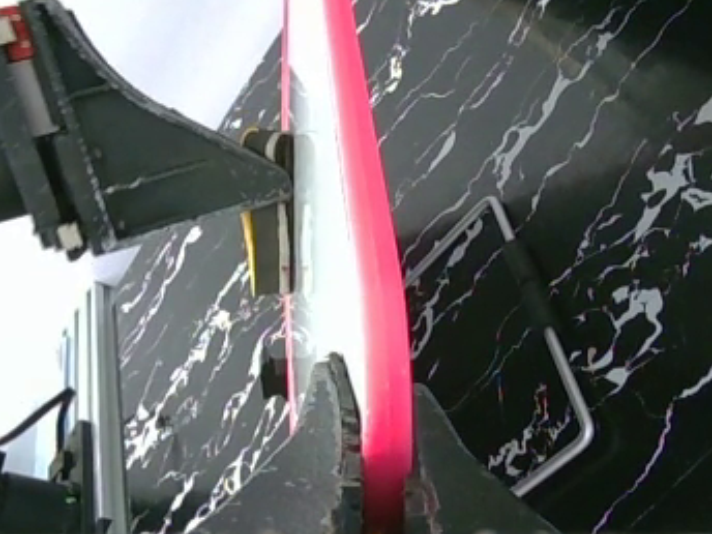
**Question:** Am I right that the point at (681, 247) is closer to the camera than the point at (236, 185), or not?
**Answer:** yes

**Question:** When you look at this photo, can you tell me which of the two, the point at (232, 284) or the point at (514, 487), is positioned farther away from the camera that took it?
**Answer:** the point at (232, 284)

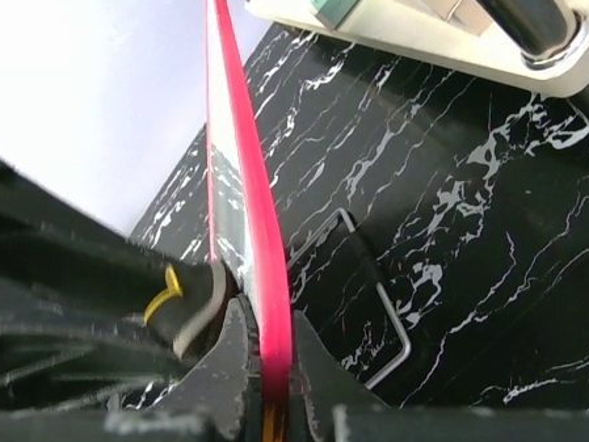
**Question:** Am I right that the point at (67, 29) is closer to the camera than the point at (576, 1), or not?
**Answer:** no

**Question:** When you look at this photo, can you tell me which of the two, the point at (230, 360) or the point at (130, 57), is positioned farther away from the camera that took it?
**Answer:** the point at (130, 57)

